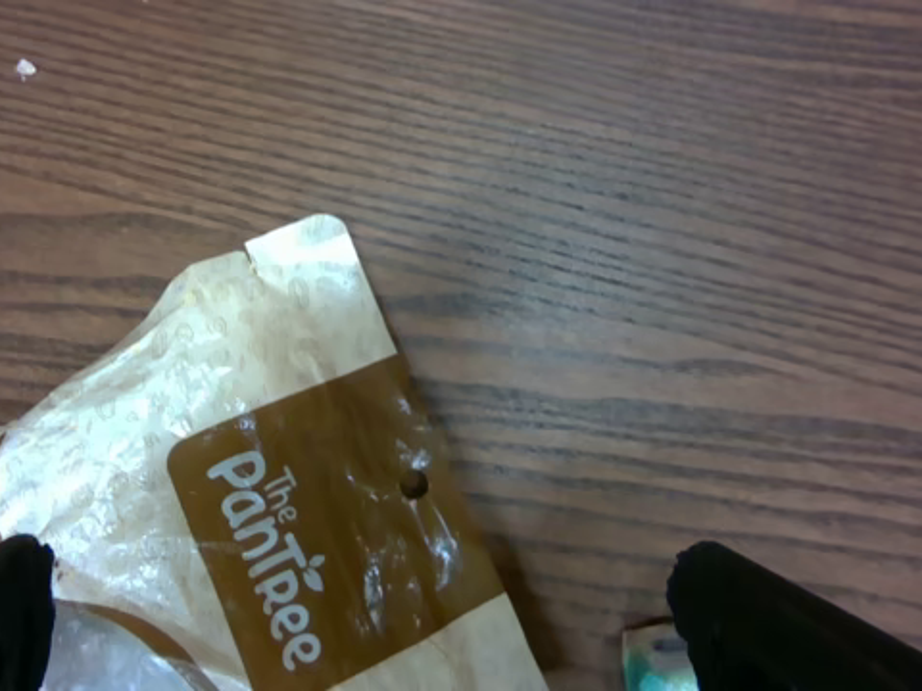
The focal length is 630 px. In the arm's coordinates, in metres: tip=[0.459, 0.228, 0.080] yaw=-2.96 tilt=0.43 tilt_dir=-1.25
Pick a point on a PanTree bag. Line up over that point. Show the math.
PanTree bag: at (291, 519)
Going straight down, the gripper lands at: (397, 477)
Offset right in the image ≈ -0.026 m
Offset up in the image ≈ -0.008 m
Image right, in the arm's axes = (cos(yaw), sin(yaw)) = (cos(-2.96), sin(-2.96)) = (-0.984, -0.181)
Image up, in the arm's axes = (-sin(yaw), cos(yaw)) = (0.181, -0.984)
Move = offset right × image right + offset up × image up = -0.026 × (-0.984, -0.181) + (-0.008) × (0.181, -0.984) = (0.024, 0.013) m
New position = tip + move = (0.459, 0.228) + (0.024, 0.013) = (0.483, 0.241) m
Length of the move = √(0.024² + 0.013²) = 0.027 m
Lined up already (within 0.02 m)? 0.027 ≥ 0.02, so no
